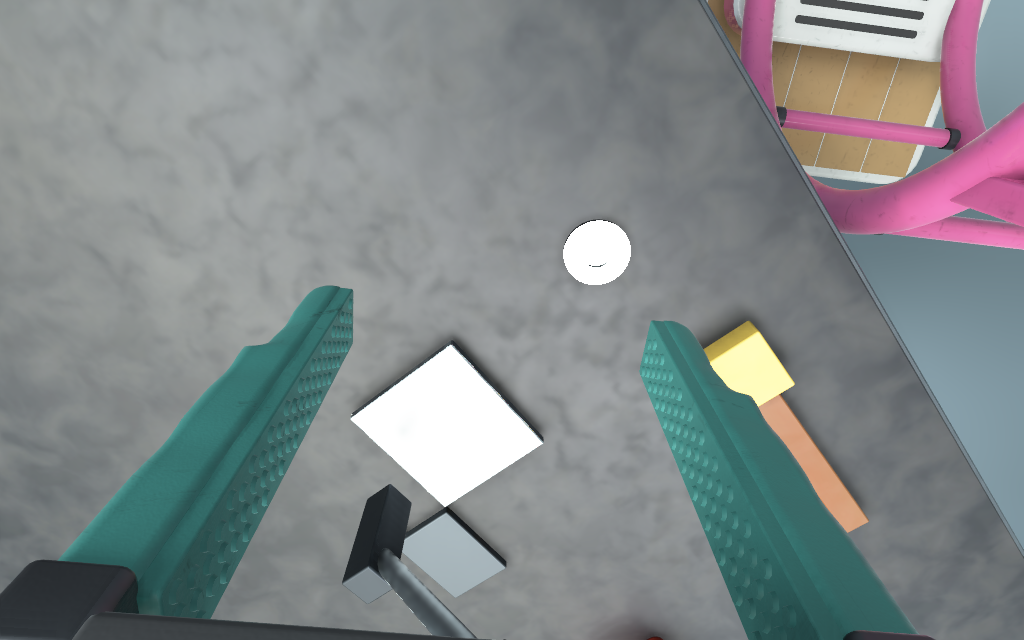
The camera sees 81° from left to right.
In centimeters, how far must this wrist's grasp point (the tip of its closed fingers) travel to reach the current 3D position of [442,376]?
35.8

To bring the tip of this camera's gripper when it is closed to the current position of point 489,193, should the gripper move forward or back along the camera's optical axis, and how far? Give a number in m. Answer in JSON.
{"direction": "forward", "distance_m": 0.301}

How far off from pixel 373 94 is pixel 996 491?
6.869 ft

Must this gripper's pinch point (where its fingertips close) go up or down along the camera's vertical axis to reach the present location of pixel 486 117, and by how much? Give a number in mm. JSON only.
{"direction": "up", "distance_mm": 153}

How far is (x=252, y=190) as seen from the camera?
18.35 inches

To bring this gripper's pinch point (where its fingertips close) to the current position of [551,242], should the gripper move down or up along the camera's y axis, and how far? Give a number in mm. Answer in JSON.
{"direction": "up", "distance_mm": 65}

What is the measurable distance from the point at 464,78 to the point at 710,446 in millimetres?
381

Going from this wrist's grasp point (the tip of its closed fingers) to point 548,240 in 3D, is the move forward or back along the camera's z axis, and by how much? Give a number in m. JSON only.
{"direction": "forward", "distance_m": 0.317}

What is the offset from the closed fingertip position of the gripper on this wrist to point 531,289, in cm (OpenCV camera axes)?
(1.9, -2.9, 33.4)

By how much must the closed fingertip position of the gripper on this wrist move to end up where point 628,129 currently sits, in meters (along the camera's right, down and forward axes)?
(0.090, -0.145, 0.282)

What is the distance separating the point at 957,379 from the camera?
5.208 feet

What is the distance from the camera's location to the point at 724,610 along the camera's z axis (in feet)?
2.168

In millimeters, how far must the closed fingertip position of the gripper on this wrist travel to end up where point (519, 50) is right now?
324

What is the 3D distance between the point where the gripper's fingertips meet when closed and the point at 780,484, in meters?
0.085

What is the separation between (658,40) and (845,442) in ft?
1.326

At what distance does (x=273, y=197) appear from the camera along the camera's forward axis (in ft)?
1.537

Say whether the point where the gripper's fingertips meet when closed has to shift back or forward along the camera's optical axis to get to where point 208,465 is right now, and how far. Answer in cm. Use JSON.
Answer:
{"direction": "back", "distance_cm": 7.7}

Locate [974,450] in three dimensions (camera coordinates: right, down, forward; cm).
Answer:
(128.8, 36.3, 168.3)

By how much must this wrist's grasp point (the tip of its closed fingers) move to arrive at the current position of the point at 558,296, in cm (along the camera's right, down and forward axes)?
(4.2, -2.3, 33.7)

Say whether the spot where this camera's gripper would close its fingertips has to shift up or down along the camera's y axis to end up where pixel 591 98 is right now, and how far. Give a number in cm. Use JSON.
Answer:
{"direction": "up", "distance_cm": 16.5}
